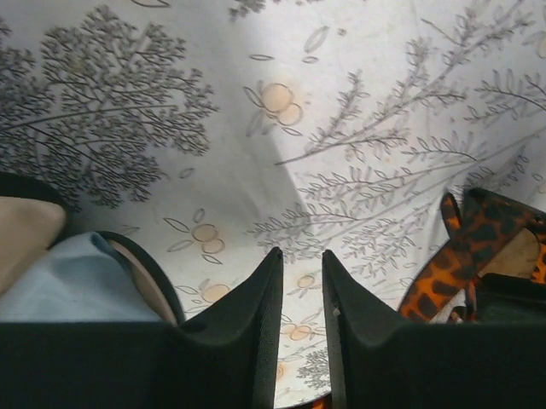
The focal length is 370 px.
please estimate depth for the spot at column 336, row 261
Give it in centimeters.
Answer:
approximately 12.6 centimeters
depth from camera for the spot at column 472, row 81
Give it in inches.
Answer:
approximately 5.2 inches
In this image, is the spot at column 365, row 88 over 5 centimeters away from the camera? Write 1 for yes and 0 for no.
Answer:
1
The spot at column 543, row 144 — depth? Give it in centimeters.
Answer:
approximately 15.6 centimeters
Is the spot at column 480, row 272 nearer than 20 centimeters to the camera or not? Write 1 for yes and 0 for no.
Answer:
1
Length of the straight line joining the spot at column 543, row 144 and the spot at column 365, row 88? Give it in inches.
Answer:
approximately 3.9 inches
